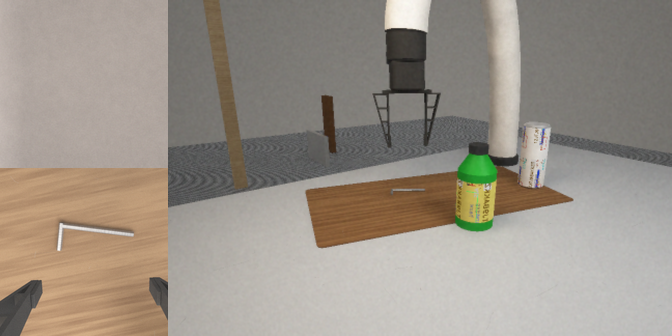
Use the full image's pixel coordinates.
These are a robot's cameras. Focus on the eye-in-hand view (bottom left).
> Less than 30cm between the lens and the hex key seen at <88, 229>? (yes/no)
yes
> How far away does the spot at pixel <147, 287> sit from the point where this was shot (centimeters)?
26.7cm
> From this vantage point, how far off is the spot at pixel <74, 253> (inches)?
10.2in
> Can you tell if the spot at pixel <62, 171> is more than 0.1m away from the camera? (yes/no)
yes
